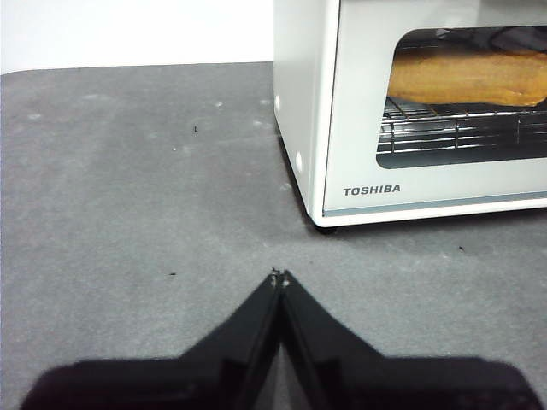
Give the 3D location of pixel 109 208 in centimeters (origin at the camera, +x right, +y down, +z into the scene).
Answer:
(-14.8, 0.3, 33.8)

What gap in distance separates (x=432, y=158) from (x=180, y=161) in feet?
0.818

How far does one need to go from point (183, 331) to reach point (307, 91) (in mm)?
170

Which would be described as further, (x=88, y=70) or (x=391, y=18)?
(x=88, y=70)

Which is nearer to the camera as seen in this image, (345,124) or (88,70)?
(345,124)

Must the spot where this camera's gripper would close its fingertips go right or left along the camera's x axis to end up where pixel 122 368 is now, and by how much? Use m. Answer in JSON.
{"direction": "left", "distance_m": 0.023}

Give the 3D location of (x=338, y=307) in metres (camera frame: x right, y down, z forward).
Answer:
(0.038, 0.066, 0.251)

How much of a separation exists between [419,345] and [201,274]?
5.86 inches

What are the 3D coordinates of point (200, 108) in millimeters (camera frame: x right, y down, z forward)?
(-107, -131, 522)

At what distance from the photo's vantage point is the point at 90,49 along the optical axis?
0.650 m

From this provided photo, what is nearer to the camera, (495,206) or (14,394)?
(14,394)

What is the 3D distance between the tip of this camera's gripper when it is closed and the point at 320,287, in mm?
146

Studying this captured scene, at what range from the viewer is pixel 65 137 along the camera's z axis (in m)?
0.451

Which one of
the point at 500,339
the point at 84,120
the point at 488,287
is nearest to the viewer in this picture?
the point at 500,339

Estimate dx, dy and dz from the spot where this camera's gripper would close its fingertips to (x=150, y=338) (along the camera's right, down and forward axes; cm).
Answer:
(-7.8, 5.0, 11.1)

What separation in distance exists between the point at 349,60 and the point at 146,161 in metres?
0.264

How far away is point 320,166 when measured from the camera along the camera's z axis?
251mm

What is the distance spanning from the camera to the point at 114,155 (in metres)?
0.416

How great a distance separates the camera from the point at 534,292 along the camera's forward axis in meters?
0.261

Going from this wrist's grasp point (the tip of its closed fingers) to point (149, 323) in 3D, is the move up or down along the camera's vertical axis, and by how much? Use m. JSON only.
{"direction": "down", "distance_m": 0.044}

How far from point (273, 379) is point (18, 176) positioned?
0.384 m

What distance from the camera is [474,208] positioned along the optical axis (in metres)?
0.287

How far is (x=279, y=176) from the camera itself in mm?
380

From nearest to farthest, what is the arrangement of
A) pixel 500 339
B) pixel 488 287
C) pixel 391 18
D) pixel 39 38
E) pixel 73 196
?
1. pixel 391 18
2. pixel 500 339
3. pixel 488 287
4. pixel 73 196
5. pixel 39 38

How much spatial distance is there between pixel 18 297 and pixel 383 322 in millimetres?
239

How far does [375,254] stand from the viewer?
29.1cm

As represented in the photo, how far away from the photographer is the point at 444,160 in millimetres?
264
